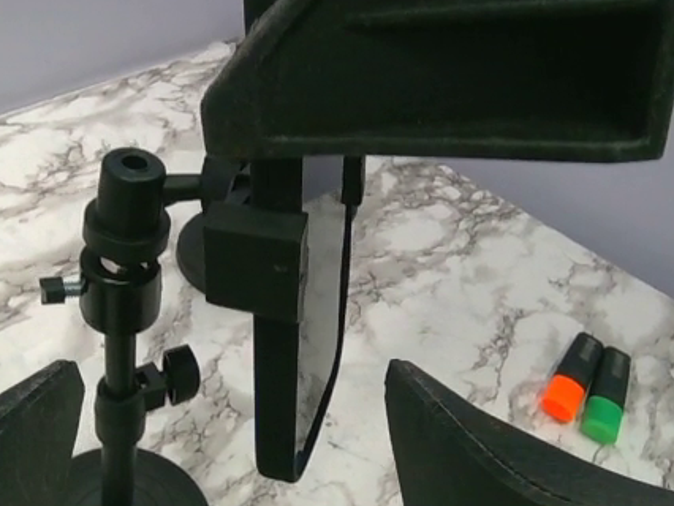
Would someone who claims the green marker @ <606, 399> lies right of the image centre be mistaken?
no
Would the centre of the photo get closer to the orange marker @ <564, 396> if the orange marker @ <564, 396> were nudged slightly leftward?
yes
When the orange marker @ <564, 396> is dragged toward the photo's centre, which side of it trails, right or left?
right
